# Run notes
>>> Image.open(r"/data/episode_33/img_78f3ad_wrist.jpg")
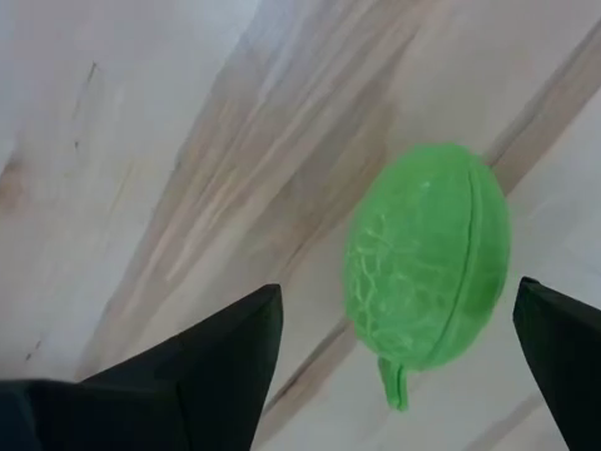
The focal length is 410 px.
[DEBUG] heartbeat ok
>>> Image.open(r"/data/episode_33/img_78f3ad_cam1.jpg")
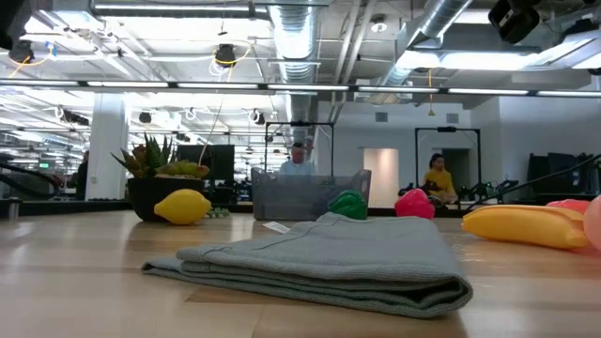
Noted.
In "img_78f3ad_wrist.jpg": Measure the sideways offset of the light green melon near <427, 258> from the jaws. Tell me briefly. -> 0.8cm right.
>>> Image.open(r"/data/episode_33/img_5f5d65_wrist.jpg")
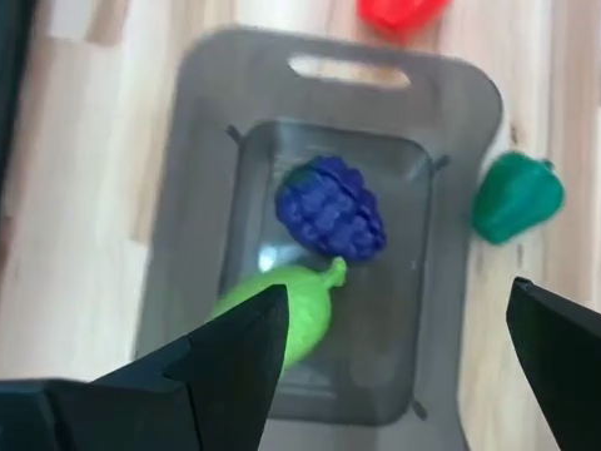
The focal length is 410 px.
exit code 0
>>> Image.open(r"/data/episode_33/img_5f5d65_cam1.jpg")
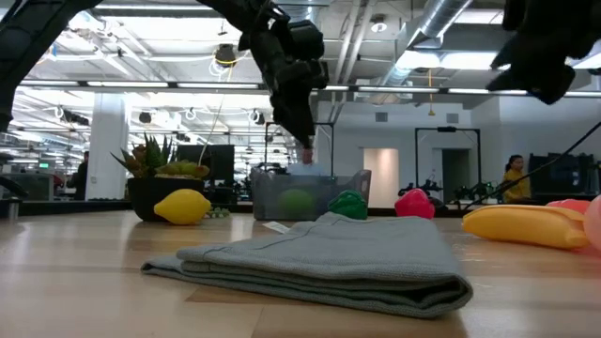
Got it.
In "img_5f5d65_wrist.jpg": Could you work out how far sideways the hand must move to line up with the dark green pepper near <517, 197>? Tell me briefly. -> Just about 7.3cm right.
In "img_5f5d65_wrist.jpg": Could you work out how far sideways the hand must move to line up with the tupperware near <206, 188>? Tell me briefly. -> Roughly 10.1cm left for the tupperware near <206, 188>.
